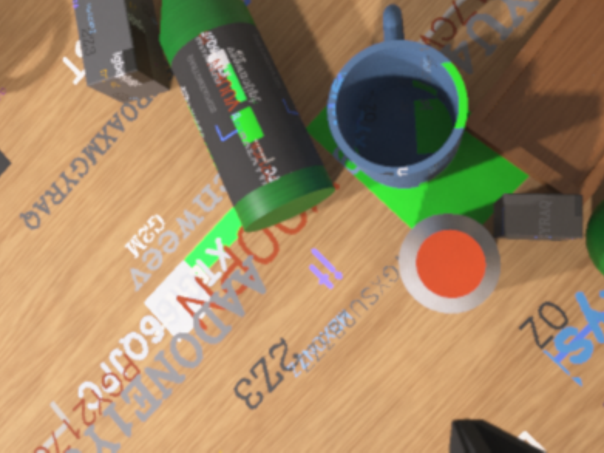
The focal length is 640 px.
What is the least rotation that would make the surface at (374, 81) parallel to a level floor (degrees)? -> 89
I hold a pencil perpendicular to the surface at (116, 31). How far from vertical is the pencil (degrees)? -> 0
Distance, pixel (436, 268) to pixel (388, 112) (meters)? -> 0.145
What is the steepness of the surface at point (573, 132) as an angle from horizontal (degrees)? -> 0
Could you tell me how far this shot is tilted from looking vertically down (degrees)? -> 12
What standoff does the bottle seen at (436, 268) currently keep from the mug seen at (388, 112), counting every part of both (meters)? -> 0.023
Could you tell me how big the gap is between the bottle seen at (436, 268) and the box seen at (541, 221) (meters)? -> 0.006
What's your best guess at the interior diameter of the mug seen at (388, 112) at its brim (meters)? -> 0.063
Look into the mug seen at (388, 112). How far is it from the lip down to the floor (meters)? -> 0.075
